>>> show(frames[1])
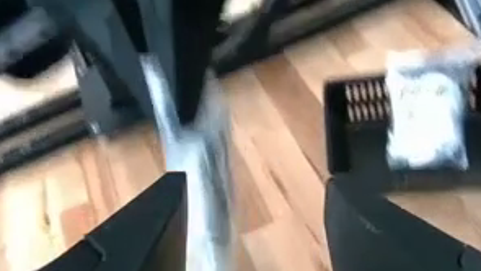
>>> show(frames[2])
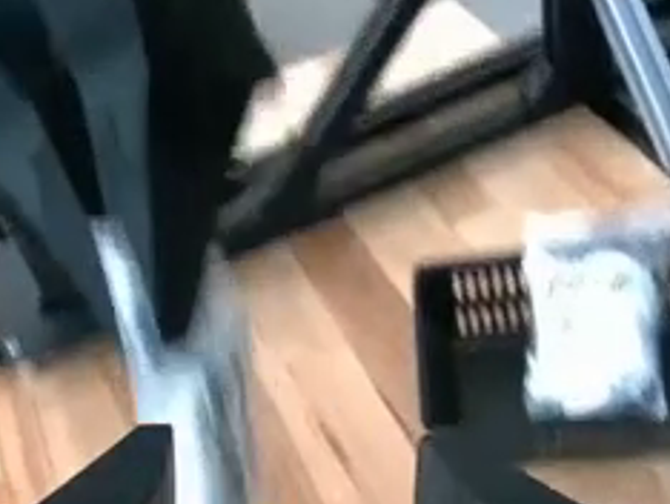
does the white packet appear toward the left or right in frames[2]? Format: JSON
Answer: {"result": "right"}
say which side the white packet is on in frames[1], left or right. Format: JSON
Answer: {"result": "right"}
